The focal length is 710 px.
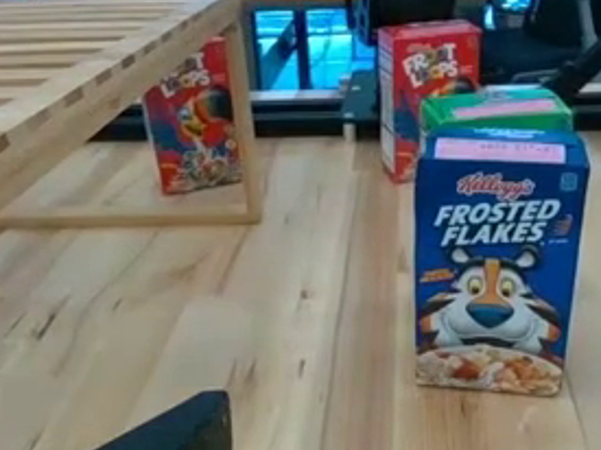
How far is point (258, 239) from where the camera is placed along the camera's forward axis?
1.803 ft

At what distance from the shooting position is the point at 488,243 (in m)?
0.325

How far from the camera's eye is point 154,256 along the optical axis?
1.753 feet

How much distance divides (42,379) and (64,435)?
0.192 ft

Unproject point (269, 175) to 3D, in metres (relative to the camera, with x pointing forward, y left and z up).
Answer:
(0.675, 0.027, 0.045)

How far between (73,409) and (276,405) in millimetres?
108

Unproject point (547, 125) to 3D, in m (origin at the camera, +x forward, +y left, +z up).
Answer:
(0.347, -0.122, 0.049)

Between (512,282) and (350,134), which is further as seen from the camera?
(350,134)

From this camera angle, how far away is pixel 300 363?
15.64 inches

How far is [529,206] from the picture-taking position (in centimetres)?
31.2

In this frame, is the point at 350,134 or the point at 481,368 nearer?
the point at 481,368

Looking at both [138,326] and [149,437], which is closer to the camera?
[149,437]

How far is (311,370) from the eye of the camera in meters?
0.392

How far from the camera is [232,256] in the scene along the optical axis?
1.724 ft

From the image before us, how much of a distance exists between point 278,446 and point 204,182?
34.7 centimetres

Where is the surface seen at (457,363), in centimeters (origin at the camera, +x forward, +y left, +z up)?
(35.5, -8.1, -7.2)

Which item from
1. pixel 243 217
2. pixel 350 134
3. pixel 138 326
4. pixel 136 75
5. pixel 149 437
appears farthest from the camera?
pixel 350 134

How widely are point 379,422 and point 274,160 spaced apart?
1.337 feet

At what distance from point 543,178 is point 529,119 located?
0.055m

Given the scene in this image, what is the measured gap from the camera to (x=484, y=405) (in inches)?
13.78

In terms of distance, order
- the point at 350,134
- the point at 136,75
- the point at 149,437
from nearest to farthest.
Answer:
the point at 149,437, the point at 136,75, the point at 350,134

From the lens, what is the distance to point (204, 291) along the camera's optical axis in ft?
1.576

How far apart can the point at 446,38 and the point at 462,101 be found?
22.5 cm
